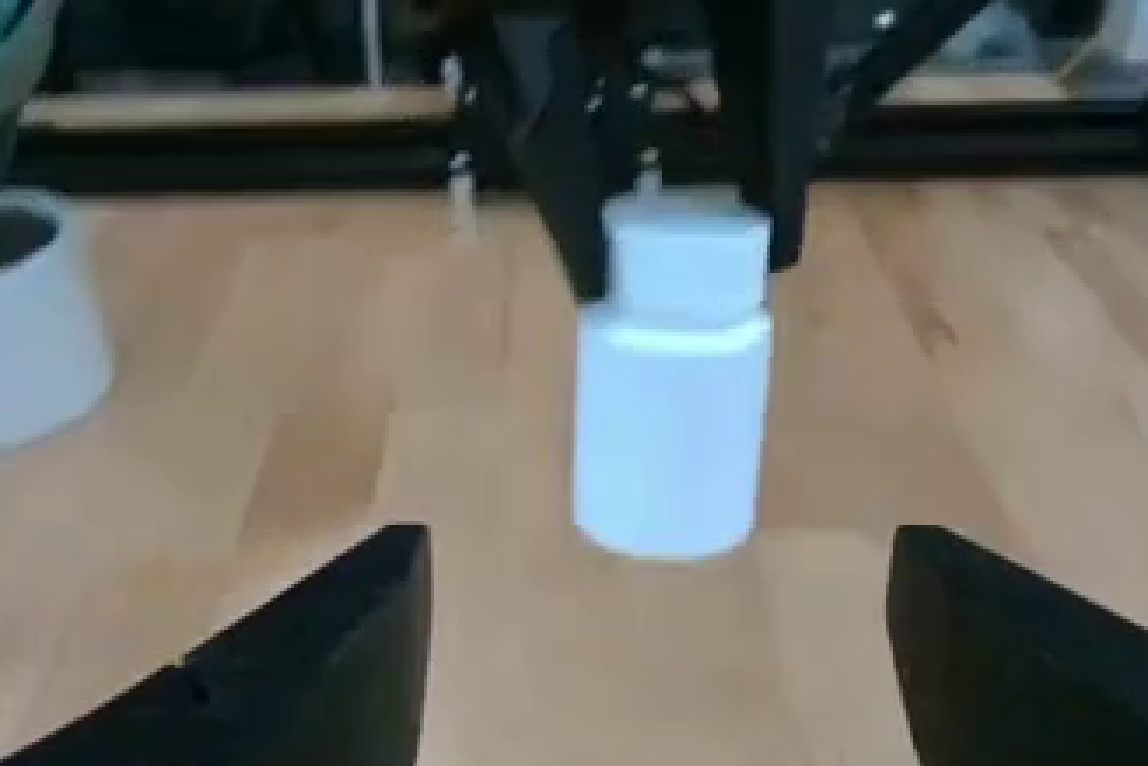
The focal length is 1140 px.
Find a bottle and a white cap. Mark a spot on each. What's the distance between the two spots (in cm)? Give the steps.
Bottle: at (673, 341), depth ≈ 22.6 cm
White cap: at (687, 236), depth ≈ 22.1 cm
Offset in the image plane ≈ 2.0 cm
Depth offset = 22.6 - 22.1 = 0.5 cm
Straight-line distance = sqrt(offset in the image plane^2 + depth offset^2) = sqrt(2.0^2 + 0.5^2) = 2.1 cm
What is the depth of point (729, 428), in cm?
23.3
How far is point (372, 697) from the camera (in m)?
0.08
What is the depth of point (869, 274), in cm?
56.8
